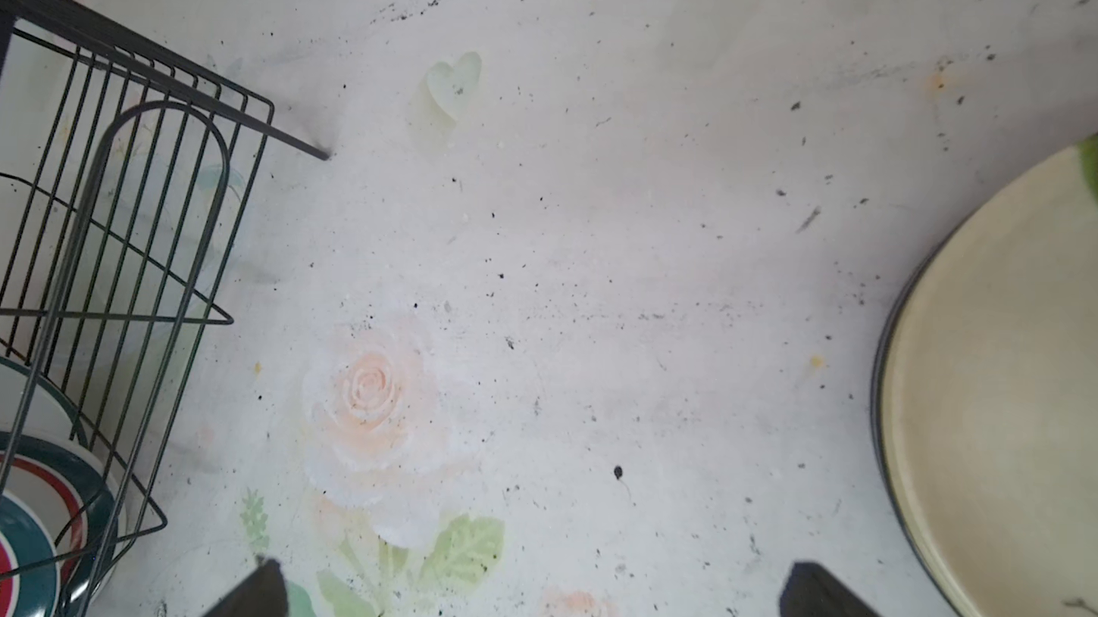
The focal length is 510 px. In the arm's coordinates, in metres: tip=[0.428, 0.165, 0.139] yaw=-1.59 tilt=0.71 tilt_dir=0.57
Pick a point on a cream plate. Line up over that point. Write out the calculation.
Cream plate: pixel (1083, 450)
Where the gripper would land: (662, 466)
Offset right in the image ≈ 0.119 m
Offset up in the image ≈ 0.016 m
Image right, in the arm's axes = (cos(yaw), sin(yaw)) = (cos(-1.59), sin(-1.59)) = (-0.019, -1.000)
Image up, in the arm's axes = (-sin(yaw), cos(yaw)) = (1.000, -0.019)
Move = offset right × image right + offset up × image up = 0.119 × (-0.019, -1.000) + 0.016 × (1.000, -0.019) = (0.014, -0.119) m
New position = tip + move = (0.428, 0.165) + (0.014, -0.119) = (0.442, 0.046) m
Length of the move = √(0.014² + (-0.119)²) = 0.120 m
Already lined up (within 0.02 m)? 0.120 ≥ 0.02, so no
